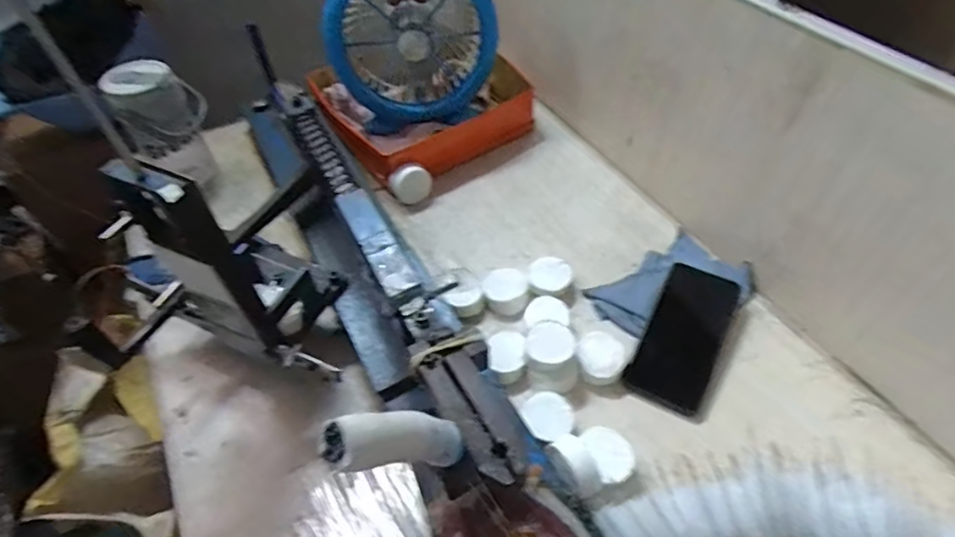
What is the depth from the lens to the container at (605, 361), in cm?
53.4
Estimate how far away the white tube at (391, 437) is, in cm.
28.1
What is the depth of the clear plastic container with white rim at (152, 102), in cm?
66.0
